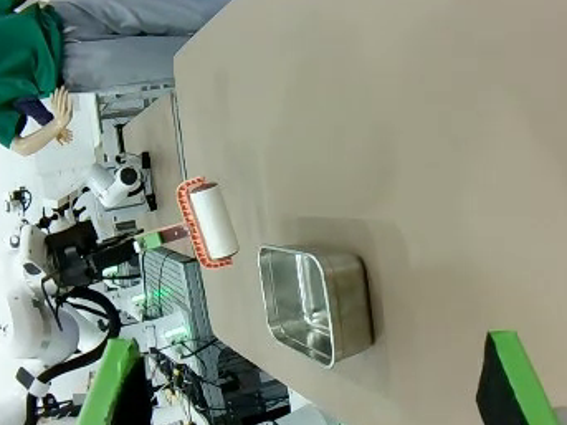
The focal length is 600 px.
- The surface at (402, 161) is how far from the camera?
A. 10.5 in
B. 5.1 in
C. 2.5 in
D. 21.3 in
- D. 21.3 in
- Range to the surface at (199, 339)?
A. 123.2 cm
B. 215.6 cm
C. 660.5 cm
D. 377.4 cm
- B. 215.6 cm
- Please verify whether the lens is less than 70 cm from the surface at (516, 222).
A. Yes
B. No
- A. Yes
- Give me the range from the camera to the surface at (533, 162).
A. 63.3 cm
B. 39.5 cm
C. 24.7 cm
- B. 39.5 cm
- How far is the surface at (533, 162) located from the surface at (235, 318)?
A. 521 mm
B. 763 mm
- B. 763 mm
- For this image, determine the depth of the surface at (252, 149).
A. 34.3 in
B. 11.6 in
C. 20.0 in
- A. 34.3 in
